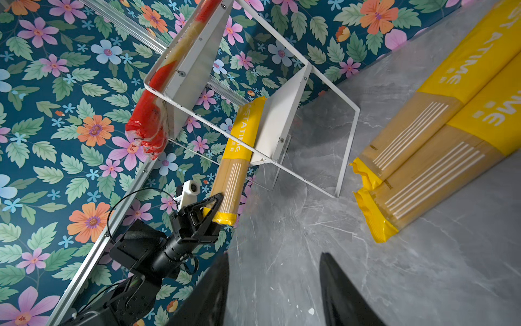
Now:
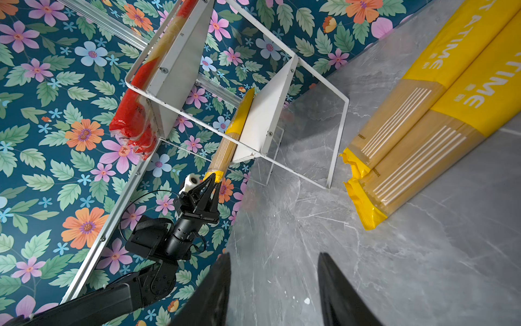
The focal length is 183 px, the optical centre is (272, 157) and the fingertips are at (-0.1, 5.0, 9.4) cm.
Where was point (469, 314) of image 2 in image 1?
out of view
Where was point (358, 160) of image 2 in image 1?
[369, 170]
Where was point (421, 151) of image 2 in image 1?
[437, 166]
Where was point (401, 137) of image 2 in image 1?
[415, 151]
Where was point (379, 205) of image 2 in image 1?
[391, 218]
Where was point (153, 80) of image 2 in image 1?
[171, 83]
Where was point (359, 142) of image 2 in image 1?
[370, 153]
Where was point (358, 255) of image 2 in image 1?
[367, 267]
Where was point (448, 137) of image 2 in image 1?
[465, 154]
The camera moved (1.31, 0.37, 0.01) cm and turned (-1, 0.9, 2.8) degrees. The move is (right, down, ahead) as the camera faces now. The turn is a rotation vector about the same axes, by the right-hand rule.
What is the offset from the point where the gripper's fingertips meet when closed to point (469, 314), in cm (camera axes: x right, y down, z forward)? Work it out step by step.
Match in image 1: out of view, so can't triangulate
Depth ≈ 16.2 cm
Right of the camera ≈ 17.5 cm
Down from the camera ≈ 13.2 cm
From the fingertips = (right, down, depth) − fingertips = (17.5, 13.2, 16.2) − (-0.1, 5.0, 9.4) = (17.6, 8.2, 6.8) cm
Between the fingers? no
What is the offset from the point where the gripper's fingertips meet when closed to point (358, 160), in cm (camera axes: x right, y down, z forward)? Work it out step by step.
Match in image 1: (369, 170)
Lens distortion: small
Without the rotation = (369, 170) rotated by (1, -0.9, -2.8) degrees = (366, 162)
Shift in x = 366 − 358 = 8 px, too small to triangulate
Depth ≈ 28.7 cm
Right of the camera = (x − centre x) × depth / focal length = (358 − 272) × 28.7 / 183 = 13.5 cm
Down from the camera = (y − centre y) × depth / focal length = (160 − 157) × 28.7 / 183 = 0.5 cm
From the fingertips = (right, down, depth) − fingertips = (13.5, 0.5, 28.7) − (-0.1, 5.0, 9.4) = (13.6, -4.5, 19.3) cm
Between the fingers? no
